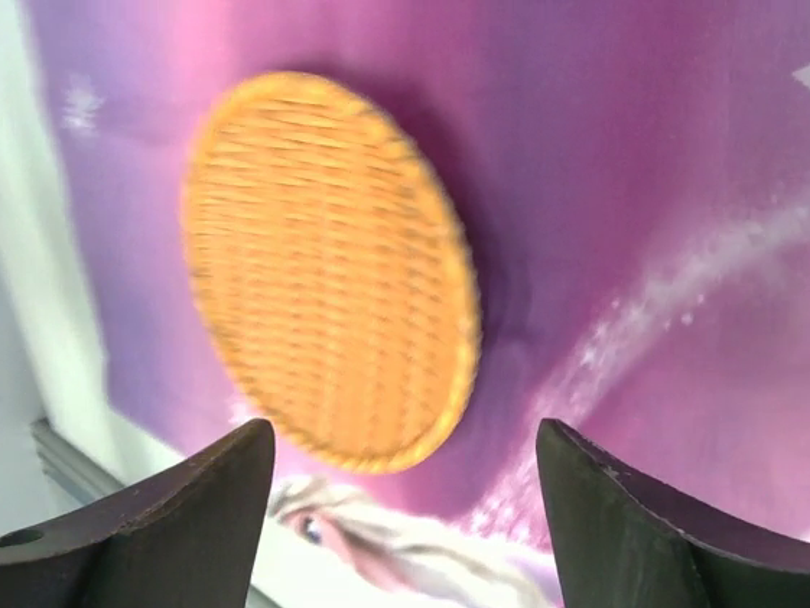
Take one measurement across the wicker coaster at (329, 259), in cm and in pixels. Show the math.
Physical size ≈ 17.4 cm
Opposite edges: (238, 86), (424, 458)
Apparent size = √((424 − 238)² + (458 − 86)²) = 416 px
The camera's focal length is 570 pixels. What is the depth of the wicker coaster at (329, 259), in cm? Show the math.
Depth = focal length × physical size ÷ apparent size = 570 × 17.4 ÷ 416 = 23.8 cm
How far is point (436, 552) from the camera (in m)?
0.286
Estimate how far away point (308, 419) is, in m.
0.293
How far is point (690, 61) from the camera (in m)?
0.148
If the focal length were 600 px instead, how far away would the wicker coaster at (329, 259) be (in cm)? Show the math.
Depth = focal length × physical size ÷ apparent size = 600 × 17.4 ÷ 416 = 25.1 cm
